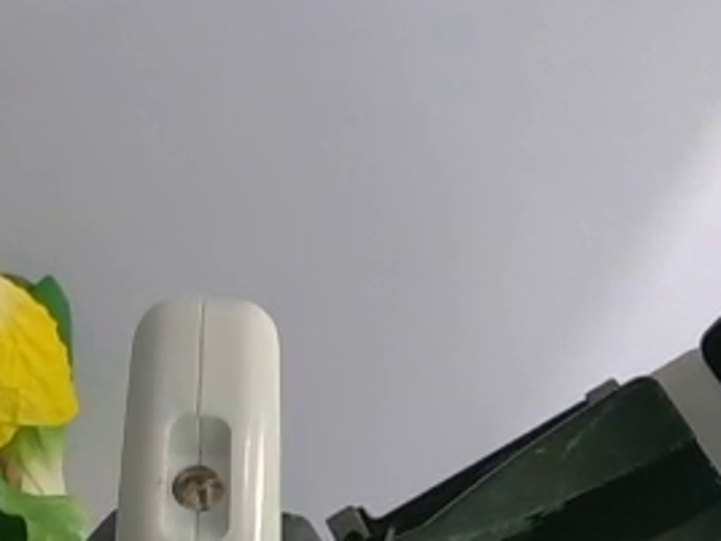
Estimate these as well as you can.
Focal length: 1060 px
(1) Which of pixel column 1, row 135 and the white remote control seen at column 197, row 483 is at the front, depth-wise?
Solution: The white remote control seen at column 197, row 483, I think.
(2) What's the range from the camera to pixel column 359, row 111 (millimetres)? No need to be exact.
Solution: Roughly 935 mm from the viewpoint.
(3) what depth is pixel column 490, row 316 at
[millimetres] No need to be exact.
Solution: About 897 mm from the camera.
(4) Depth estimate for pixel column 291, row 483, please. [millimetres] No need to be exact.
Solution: It's 848 mm away.
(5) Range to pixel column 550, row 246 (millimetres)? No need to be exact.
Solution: I'd say 917 mm.
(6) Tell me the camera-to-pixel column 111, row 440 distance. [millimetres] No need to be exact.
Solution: Somewhere near 846 mm.
